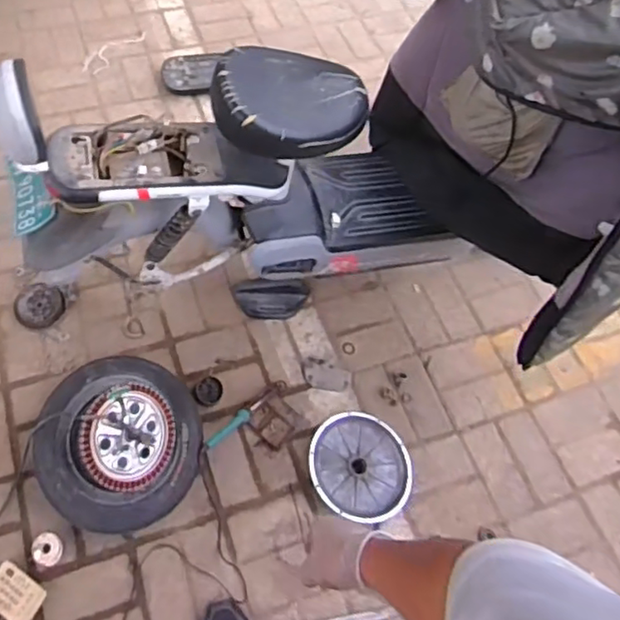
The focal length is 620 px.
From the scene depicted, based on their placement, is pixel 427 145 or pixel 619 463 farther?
pixel 619 463

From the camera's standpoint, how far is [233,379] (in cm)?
146.7

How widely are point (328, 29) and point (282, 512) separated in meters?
1.460

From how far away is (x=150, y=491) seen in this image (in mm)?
1296

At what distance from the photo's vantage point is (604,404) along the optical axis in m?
1.637

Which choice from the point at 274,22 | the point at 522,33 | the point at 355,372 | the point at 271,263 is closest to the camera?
the point at 522,33

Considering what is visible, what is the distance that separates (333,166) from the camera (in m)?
1.388

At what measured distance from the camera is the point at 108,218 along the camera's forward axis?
45.28 inches

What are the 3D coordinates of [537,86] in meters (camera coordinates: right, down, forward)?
(0.364, -0.376, 1.048)

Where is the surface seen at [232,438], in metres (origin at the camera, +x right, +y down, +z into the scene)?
(-0.183, 0.265, 1.429)

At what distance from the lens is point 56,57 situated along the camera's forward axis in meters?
1.711

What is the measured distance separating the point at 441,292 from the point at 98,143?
98.2cm

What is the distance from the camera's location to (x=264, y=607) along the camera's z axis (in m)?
1.339

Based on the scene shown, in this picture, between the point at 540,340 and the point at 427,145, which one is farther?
the point at 427,145

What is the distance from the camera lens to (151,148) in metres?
1.045

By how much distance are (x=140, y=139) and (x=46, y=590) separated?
0.890 m

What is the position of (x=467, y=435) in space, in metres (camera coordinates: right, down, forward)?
(0.332, 0.256, 1.565)

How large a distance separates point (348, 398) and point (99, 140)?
33.03 inches

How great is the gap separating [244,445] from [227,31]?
1276 millimetres

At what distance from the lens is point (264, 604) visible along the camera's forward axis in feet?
4.399

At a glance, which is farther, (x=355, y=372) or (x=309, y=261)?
(x=355, y=372)

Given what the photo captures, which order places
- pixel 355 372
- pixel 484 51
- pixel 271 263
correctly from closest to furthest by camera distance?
1. pixel 484 51
2. pixel 271 263
3. pixel 355 372

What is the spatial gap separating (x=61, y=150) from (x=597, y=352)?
1.304m
